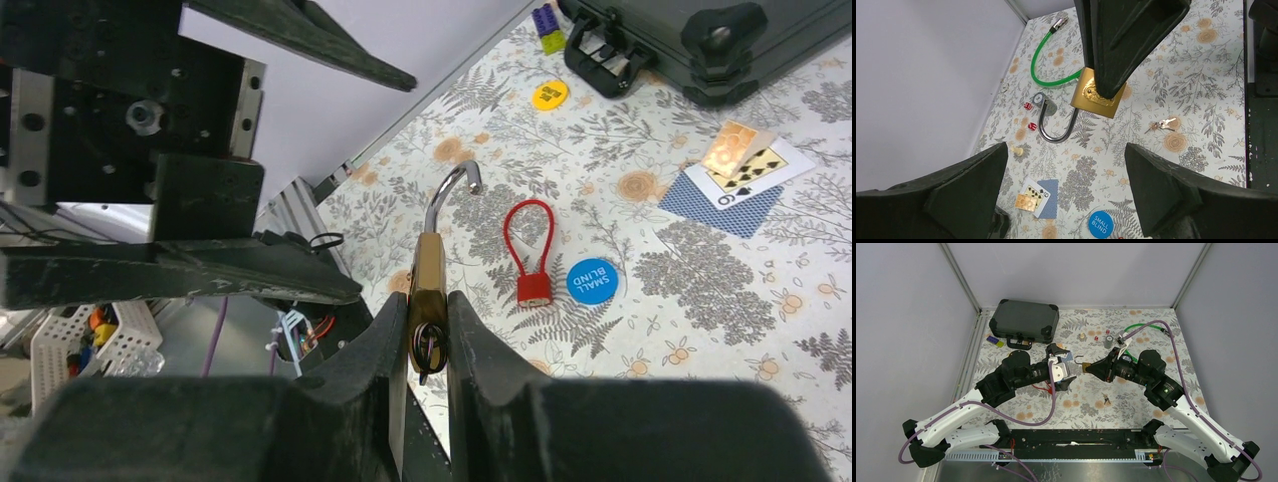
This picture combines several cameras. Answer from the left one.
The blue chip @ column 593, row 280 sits 17.3 inches from the camera.
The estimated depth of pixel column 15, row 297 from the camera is 5.7 inches.
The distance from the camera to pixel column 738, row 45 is 15.6 inches.
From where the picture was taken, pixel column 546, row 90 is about 23.9 inches away.
